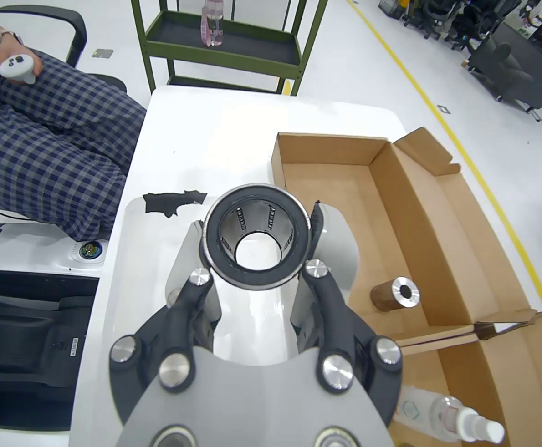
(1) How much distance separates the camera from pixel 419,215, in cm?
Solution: That's 33.2 cm.
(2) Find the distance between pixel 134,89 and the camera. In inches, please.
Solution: Depth: 48.4 in.
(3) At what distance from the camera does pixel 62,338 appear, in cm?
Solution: 47.4 cm from the camera.
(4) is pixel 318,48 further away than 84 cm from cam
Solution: Yes
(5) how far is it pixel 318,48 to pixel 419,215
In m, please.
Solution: 2.246 m
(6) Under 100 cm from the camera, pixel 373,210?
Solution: Yes
